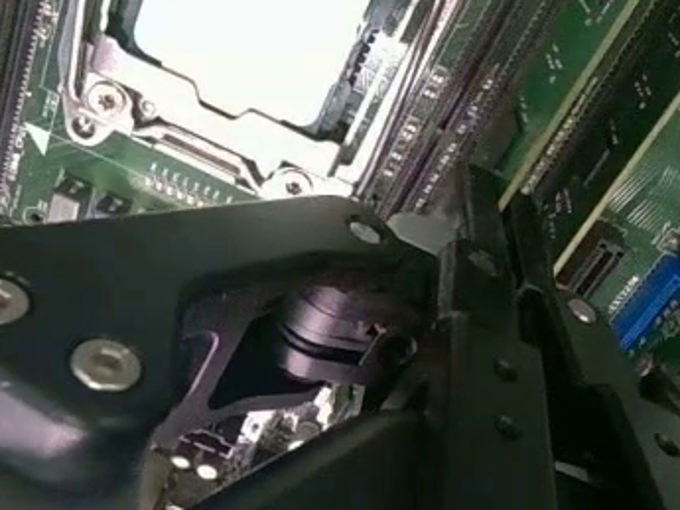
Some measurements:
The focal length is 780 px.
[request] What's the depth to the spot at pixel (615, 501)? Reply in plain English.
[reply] 8.8 cm from the camera.
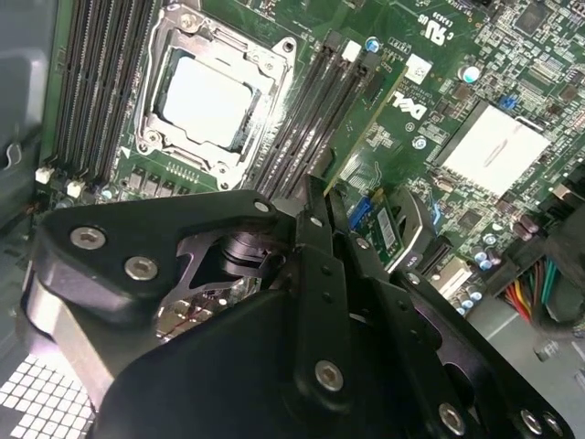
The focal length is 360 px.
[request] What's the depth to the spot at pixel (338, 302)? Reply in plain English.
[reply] 8.6 cm from the camera.
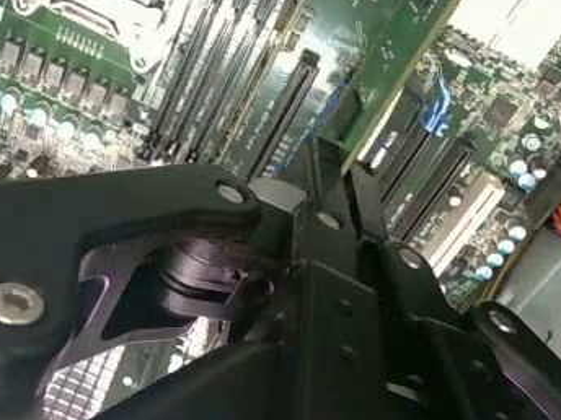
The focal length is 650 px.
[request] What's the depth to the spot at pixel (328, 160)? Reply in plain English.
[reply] 15.7 cm from the camera.
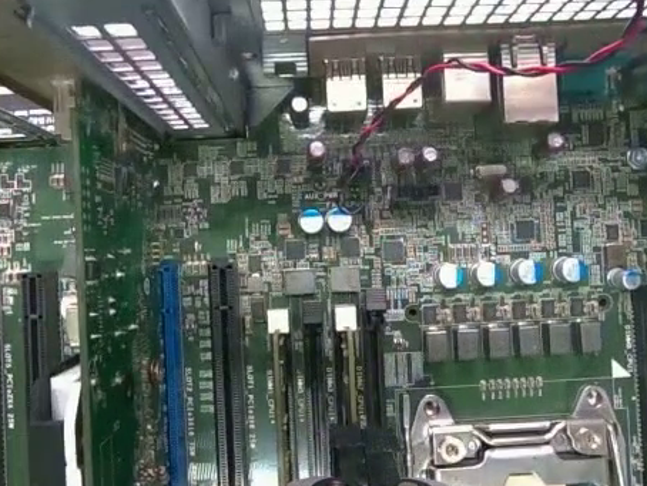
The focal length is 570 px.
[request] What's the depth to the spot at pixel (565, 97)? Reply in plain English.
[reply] 19.5 cm from the camera.
